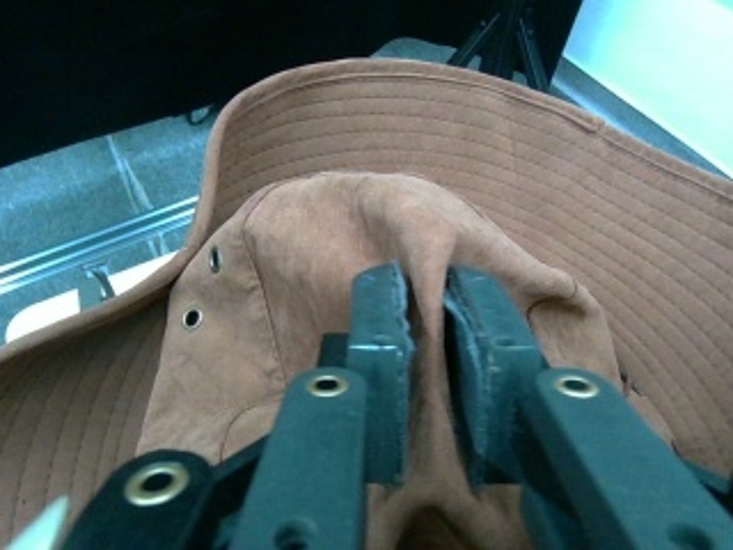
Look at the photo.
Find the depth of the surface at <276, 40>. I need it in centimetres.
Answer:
From the lens, the surface at <276, 40> is about 132.4 cm away.
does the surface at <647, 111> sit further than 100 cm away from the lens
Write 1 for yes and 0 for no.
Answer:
1
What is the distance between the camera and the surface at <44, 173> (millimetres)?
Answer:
From where the picture was taken, the surface at <44, 173> is about 1378 mm away.
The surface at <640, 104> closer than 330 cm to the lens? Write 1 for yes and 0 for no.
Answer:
1
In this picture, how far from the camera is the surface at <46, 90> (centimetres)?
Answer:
In this image, the depth of the surface at <46, 90> is roughly 117.0 cm.
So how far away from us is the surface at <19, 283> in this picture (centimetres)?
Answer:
Looking through the camera, the surface at <19, 283> is about 119.2 cm away.
